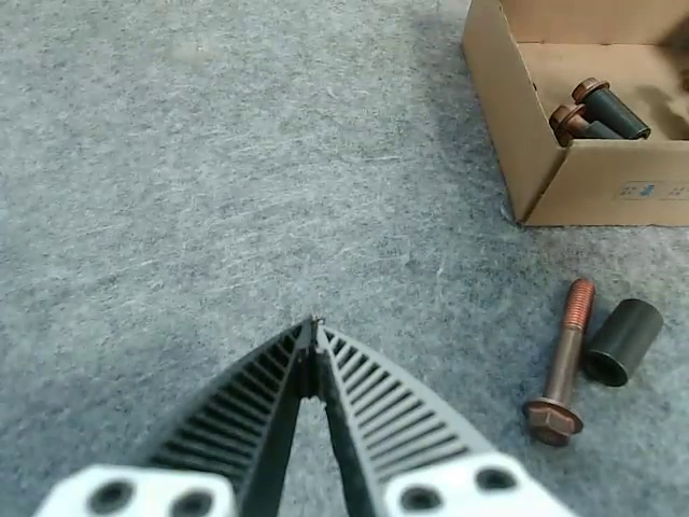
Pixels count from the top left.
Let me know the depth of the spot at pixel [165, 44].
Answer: approximately 29.4 cm
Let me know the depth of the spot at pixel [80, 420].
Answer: approximately 17.1 cm
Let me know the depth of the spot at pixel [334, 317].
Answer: approximately 19.8 cm
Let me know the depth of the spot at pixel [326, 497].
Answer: approximately 16.2 cm
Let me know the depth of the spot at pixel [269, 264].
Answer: approximately 21.1 cm
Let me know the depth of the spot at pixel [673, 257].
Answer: approximately 22.5 cm
